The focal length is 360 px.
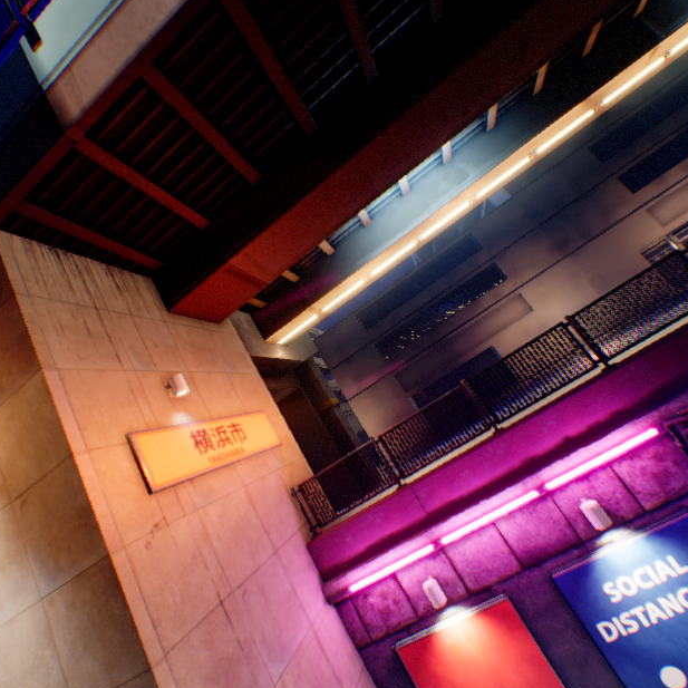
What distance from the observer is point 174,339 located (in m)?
8.87

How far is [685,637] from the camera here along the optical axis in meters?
6.10

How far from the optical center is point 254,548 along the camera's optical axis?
7062 mm

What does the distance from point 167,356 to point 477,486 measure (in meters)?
7.42

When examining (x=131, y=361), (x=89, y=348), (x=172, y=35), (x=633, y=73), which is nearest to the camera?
(x=172, y=35)

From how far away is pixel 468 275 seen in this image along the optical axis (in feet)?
91.1

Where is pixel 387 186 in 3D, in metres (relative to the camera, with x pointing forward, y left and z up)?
(9.85, -1.19, 4.34)

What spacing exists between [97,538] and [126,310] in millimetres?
4857

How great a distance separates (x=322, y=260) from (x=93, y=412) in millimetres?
9929

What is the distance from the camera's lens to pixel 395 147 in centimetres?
861

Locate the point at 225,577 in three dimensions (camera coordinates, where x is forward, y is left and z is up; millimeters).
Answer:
(6125, 2039, -4008)

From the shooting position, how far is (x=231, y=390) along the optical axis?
9655mm

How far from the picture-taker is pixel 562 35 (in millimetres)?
8405

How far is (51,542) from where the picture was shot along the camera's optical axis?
17.0 feet

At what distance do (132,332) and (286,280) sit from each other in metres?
7.49

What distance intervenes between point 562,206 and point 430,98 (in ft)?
77.3

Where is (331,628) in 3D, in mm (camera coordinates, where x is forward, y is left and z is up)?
(7545, 265, -6001)

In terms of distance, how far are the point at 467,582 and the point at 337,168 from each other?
9311mm

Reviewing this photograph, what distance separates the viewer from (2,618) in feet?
17.6

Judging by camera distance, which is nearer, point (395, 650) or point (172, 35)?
point (172, 35)

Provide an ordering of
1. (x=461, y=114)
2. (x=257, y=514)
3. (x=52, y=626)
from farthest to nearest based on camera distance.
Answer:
(x=461, y=114), (x=257, y=514), (x=52, y=626)

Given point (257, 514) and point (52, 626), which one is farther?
point (257, 514)

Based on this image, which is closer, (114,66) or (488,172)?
(114,66)
